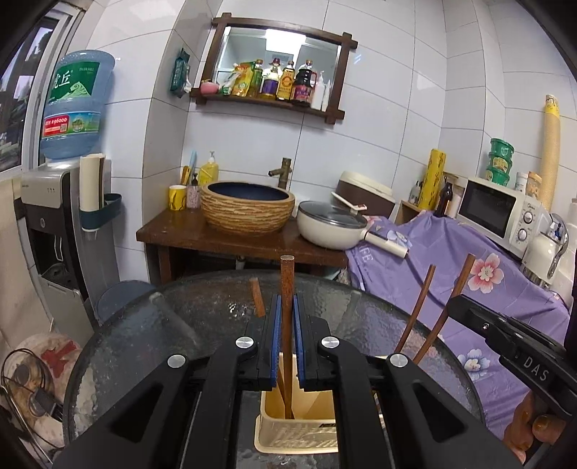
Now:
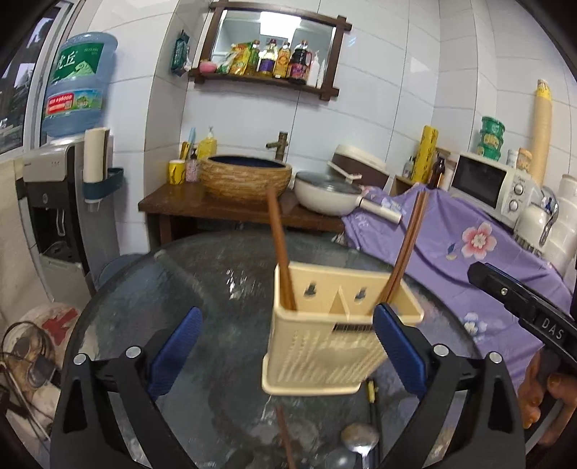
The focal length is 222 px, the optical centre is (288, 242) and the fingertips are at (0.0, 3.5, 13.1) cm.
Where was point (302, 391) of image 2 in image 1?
[294, 451]
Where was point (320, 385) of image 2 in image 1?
[311, 447]
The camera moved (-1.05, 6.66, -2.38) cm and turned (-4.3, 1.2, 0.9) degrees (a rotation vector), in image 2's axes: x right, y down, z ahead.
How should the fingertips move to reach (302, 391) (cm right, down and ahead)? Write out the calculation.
Same point in image 1: (294, 451)
Lens distortion: too large to triangulate
Depth ≈ 23.3 cm
Right of the camera ≈ 1.8 cm
Down from the camera ≈ 18.8 cm
From the fingertips = (right, down, depth) − fingertips = (1.8, 18.8, 23.3) − (0.0, 3.5, 13.1) = (1.8, 15.3, 10.2) cm
Between the fingers? no
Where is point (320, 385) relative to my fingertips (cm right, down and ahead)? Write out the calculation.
Same point in image 1: (311, 447)
Lens distortion: too large to triangulate
Depth ≈ 22.7 cm
Right of the camera ≈ 3.9 cm
Down from the camera ≈ 17.3 cm
From the fingertips = (right, down, depth) − fingertips = (3.9, 17.3, 22.7) − (0.0, 3.5, 13.1) = (3.9, 13.8, 9.6) cm
Between the fingers? no
